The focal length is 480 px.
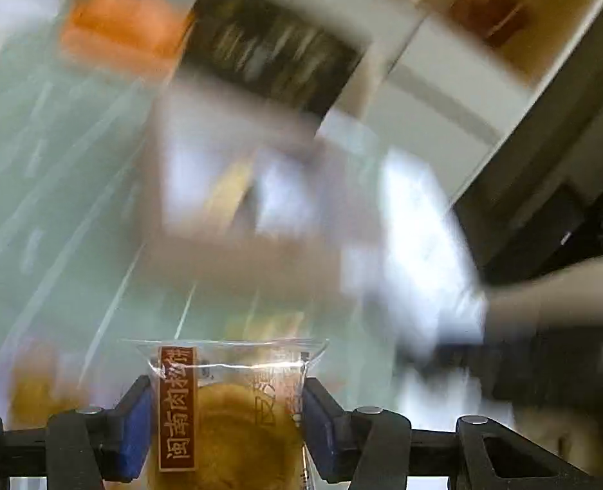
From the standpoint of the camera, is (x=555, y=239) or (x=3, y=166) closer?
(x=3, y=166)

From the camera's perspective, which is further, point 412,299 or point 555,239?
point 555,239

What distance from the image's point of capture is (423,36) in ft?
4.263

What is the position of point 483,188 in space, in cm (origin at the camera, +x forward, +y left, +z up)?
(307.5, -123.5, 38.8)

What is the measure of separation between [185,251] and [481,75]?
130.1 cm

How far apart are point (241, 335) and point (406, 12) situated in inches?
48.10

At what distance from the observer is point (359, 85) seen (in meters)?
0.977

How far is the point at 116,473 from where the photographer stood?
0.279ft

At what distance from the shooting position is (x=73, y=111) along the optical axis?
45.4 cm

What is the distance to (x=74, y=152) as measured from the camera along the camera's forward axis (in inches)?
16.18

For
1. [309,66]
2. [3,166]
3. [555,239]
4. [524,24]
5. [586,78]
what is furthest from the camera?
[586,78]

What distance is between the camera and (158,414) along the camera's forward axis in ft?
0.380

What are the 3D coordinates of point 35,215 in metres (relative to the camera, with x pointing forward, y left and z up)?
(0.339, 0.208, 0.026)

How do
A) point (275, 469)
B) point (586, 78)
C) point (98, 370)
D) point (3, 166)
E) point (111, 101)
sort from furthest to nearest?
point (586, 78), point (111, 101), point (3, 166), point (98, 370), point (275, 469)

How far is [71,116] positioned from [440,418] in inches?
18.54

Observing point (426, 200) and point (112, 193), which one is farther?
point (426, 200)

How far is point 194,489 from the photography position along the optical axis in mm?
114

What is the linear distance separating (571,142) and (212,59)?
2.966 m

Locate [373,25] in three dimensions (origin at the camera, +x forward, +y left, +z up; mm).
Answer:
(1292, -227, 635)

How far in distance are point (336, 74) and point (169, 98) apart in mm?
271

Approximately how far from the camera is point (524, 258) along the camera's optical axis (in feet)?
7.539

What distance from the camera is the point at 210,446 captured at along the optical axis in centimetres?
11.8

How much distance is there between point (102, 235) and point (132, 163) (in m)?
0.108
